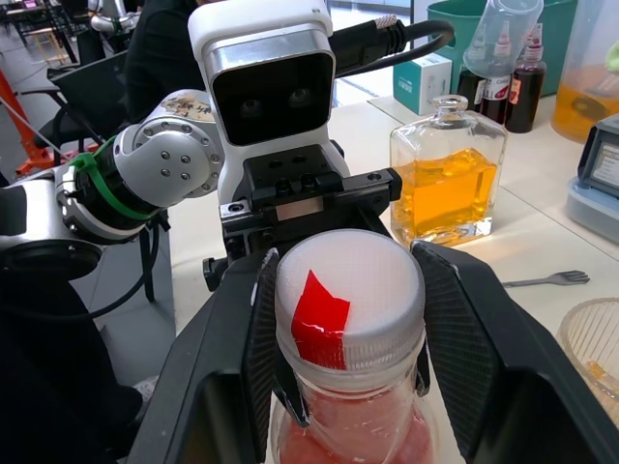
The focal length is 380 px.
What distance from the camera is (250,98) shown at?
12.1 centimetres

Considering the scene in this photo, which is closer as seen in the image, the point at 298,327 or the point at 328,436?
the point at 298,327

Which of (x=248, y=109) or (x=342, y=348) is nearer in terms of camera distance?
(x=342, y=348)

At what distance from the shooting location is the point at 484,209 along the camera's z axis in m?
0.361

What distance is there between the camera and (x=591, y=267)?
337mm

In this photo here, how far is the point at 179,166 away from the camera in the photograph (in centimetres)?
22.9

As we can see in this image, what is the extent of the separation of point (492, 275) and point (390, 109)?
25.49 inches

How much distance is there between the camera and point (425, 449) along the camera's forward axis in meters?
0.124

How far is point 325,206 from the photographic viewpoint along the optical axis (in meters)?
0.144

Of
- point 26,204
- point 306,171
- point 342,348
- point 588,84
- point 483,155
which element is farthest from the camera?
point 588,84

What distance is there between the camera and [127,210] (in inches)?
9.71

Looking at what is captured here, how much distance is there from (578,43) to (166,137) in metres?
0.511

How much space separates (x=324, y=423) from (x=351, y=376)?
0.109 ft

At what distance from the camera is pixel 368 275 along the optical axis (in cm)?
8.9

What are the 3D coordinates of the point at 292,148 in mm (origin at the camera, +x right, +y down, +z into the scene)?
(-7, -32, 151)

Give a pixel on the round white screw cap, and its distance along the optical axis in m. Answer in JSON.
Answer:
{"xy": [347, 294], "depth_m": 0.086}

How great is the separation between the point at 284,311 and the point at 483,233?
345 millimetres

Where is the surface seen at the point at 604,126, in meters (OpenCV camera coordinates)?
(0.274, -0.095, 0.348)
